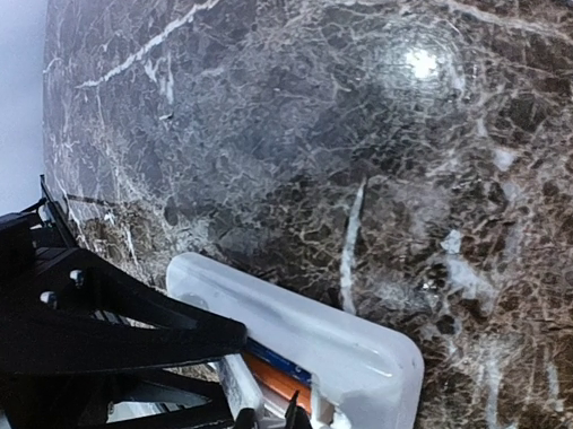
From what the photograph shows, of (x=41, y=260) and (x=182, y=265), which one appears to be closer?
(x=41, y=260)

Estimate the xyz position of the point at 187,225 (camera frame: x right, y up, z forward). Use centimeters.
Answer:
(-5.0, -0.5, 19.1)

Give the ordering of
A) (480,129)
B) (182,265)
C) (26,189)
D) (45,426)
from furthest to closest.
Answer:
1. (26,189)
2. (182,265)
3. (45,426)
4. (480,129)

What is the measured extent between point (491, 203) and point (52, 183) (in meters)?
0.580

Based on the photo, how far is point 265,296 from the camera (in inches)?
5.09

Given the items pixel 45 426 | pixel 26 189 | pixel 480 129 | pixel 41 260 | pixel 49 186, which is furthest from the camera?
pixel 26 189

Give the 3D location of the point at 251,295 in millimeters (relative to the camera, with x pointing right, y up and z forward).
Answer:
(-12, -28, 133)

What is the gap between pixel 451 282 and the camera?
0.092 meters

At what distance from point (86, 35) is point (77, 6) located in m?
0.066

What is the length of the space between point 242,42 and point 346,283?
9.7 centimetres

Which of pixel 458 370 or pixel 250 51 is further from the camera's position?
pixel 250 51

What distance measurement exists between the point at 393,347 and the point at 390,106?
6.4 centimetres

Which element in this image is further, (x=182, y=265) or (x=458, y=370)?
(x=182, y=265)

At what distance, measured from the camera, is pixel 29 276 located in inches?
4.34

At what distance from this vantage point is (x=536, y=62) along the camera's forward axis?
0.224 ft

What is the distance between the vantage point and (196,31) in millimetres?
161

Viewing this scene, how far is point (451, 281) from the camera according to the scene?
0.303 ft

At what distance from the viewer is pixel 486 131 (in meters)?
0.080

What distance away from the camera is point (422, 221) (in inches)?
3.81

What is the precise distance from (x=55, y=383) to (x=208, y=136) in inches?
4.79

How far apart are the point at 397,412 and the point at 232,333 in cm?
5.6

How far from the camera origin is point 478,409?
0.088 meters

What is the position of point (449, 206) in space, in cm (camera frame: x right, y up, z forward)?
(4.0, 0.2, 9.0)
